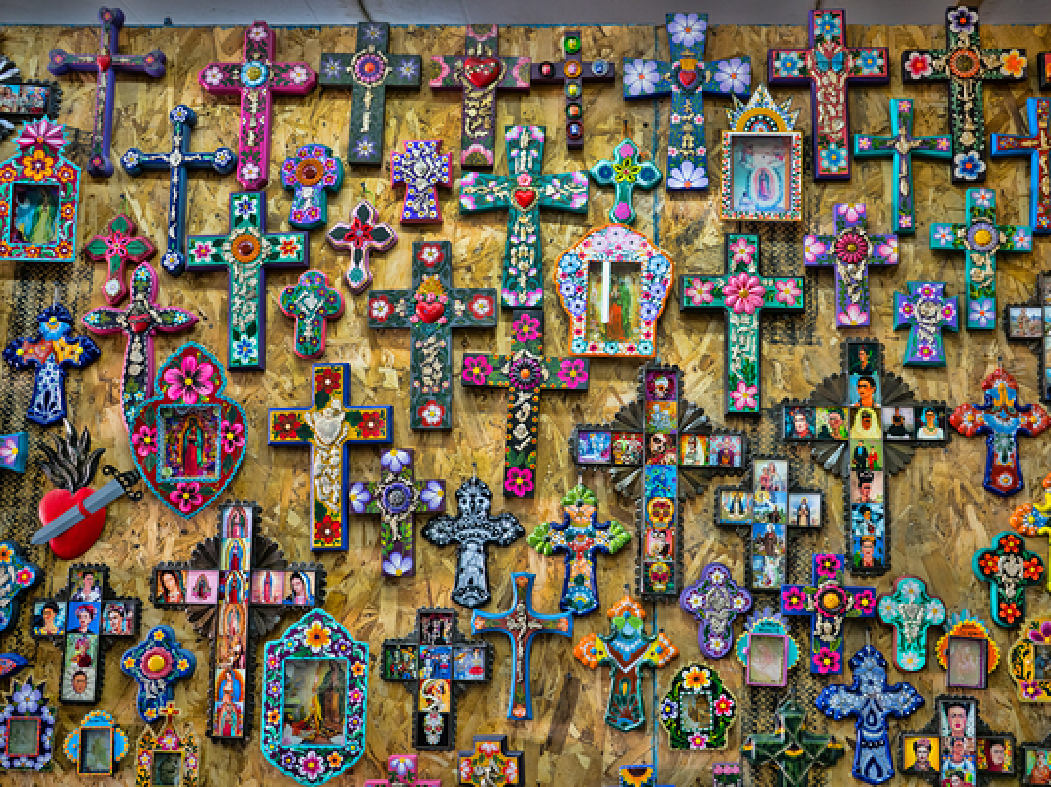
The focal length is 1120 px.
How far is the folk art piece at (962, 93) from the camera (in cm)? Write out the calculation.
Opposite edges: (964, 5), (964, 183)
Physical span ≈ 29.3 cm
Span in pixels = 183 - 5 = 178 px
Distance = focal length · physical span / span in pixels = 1120 · 29.3 / 178 = 184.4 cm
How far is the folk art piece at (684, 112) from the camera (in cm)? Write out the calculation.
Opposite edges: (684, 13), (684, 190)
Physical span ≈ 29.7 cm
Span in pixels = 190 - 13 = 177 px
Distance = focal length · physical span / span in pixels = 1120 · 29.7 / 177 = 187.9 cm
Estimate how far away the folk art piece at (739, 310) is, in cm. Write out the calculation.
Opposite edges: (741, 233), (741, 414)
Physical span ≈ 30.3 cm
Span in pixels = 414 - 233 = 181 px
Distance = focal length · physical span / span in pixels = 1120 · 30.3 / 181 = 187.5 cm
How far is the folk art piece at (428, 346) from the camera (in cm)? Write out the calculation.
Opposite edges: (432, 240), (432, 429)
Physical span ≈ 31.8 cm
Span in pixels = 429 - 240 = 189 px
Distance = focal length · physical span / span in pixels = 1120 · 31.8 / 189 = 188.4 cm
